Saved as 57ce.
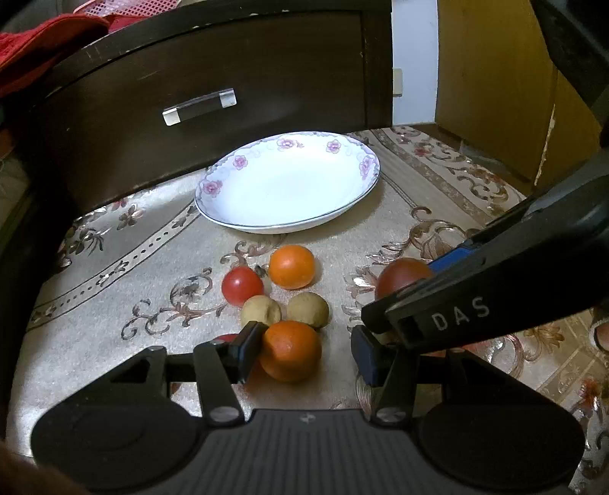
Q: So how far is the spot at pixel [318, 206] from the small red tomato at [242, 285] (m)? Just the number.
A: 0.110
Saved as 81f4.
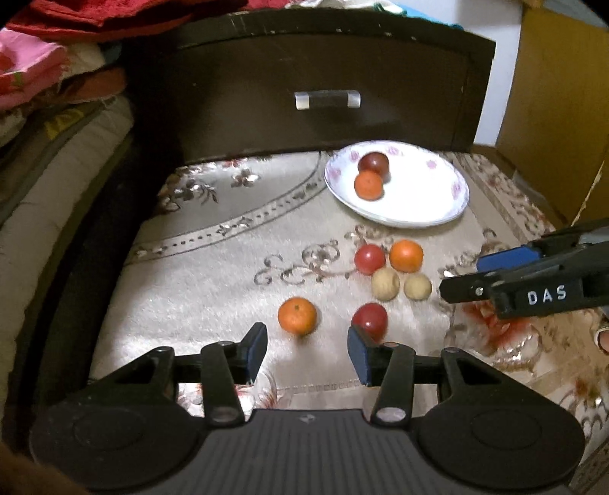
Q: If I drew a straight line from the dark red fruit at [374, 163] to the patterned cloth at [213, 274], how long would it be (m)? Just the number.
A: 0.228
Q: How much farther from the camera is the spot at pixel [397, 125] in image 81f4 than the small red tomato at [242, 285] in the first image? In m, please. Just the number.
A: 0.200
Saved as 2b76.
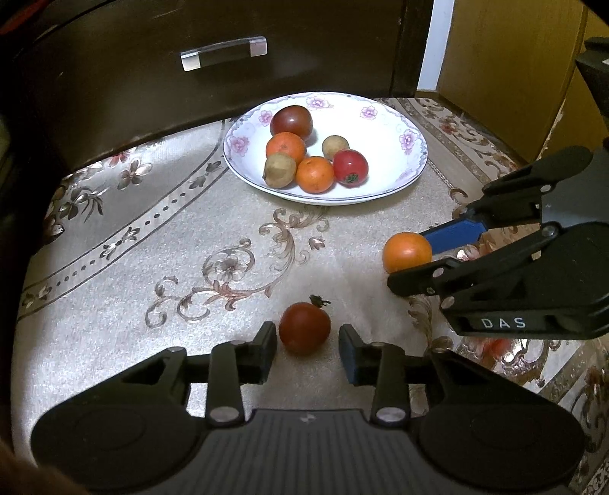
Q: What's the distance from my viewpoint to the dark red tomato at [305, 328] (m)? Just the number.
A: 0.143
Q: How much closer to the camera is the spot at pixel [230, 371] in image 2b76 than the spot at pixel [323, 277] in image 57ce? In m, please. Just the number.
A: 0.127
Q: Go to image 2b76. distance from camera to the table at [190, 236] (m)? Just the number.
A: 0.207
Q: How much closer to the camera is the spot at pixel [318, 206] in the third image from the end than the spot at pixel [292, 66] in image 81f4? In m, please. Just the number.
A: 0.050
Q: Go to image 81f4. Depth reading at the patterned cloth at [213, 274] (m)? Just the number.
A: 0.268
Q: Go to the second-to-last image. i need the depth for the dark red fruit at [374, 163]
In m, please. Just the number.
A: 0.327
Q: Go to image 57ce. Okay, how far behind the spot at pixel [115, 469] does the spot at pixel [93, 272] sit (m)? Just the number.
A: 0.206
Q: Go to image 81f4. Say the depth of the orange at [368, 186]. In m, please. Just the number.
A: 0.313
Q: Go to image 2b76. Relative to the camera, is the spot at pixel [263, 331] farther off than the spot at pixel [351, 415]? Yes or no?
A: yes
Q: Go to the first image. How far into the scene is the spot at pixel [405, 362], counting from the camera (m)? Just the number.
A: 0.087
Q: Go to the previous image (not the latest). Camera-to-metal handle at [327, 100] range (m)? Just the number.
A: 0.335
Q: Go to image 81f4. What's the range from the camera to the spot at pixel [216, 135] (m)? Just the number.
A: 0.371
